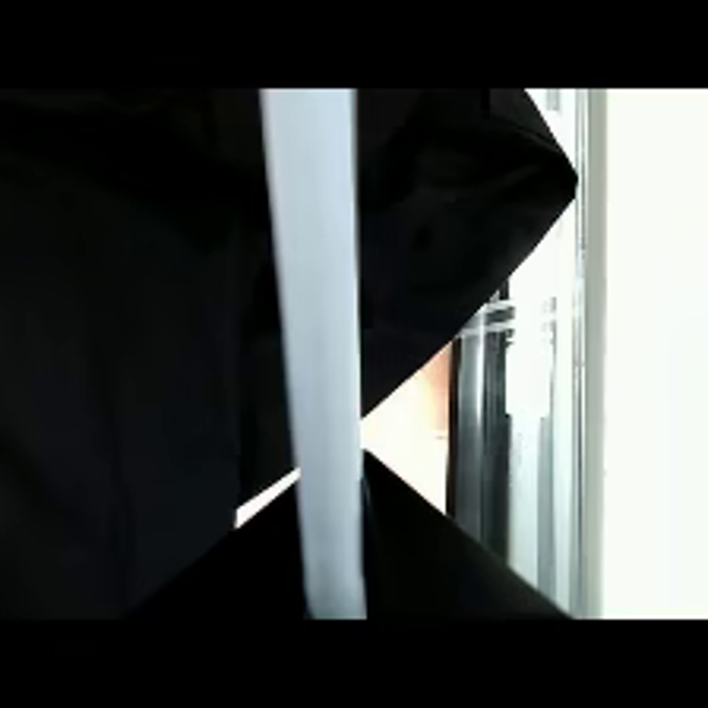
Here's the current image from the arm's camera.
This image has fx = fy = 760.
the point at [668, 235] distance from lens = 367 mm
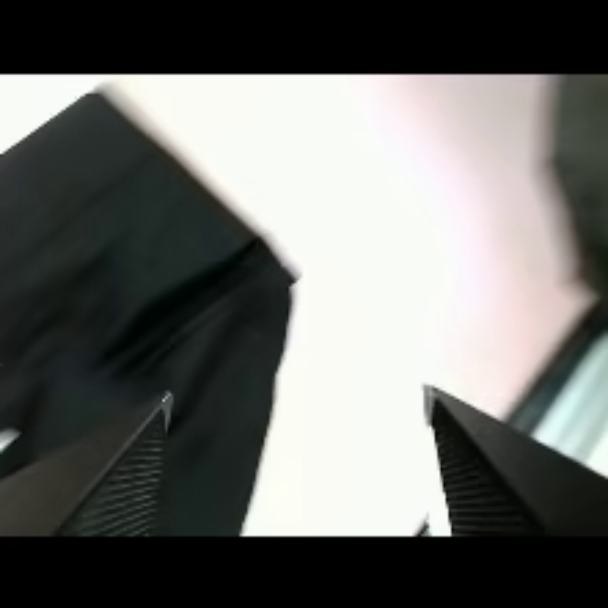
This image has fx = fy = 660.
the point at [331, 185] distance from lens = 441 mm
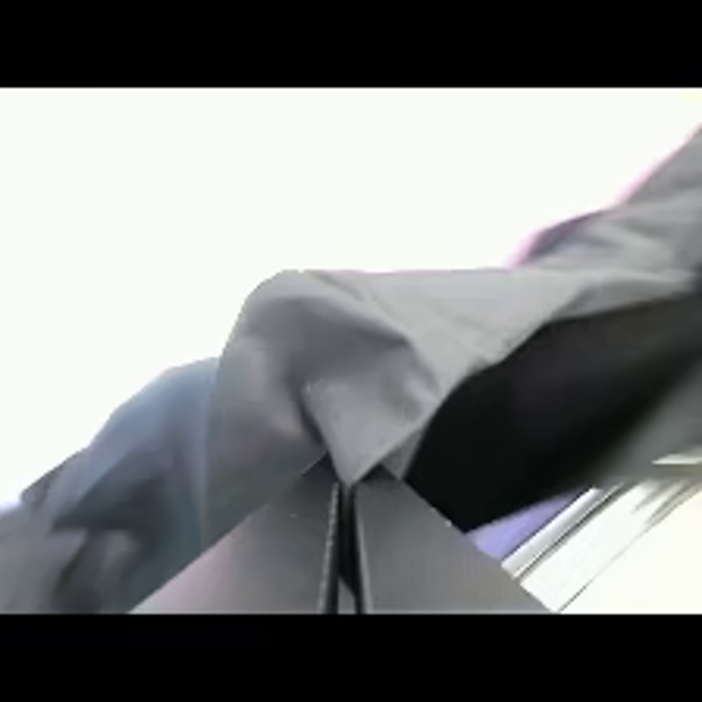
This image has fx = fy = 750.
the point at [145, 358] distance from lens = 615 mm
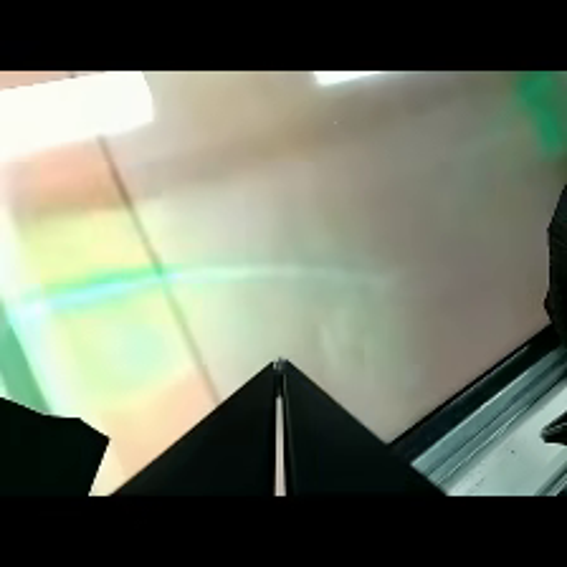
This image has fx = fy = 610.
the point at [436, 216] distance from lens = 621 mm
